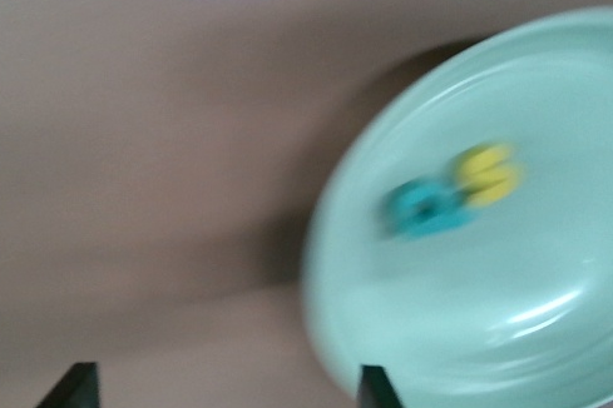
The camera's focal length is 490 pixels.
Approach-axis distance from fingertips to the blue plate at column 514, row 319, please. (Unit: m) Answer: About 0.079 m, forward only.
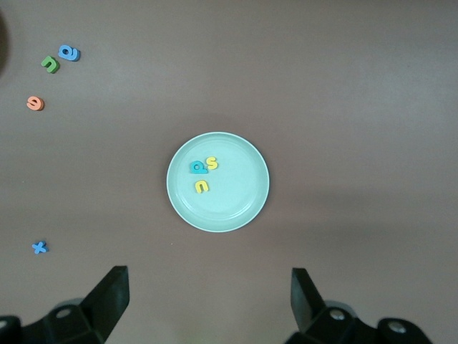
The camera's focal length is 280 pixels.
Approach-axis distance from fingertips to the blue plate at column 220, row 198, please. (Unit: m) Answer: About 0.397 m, forward only.
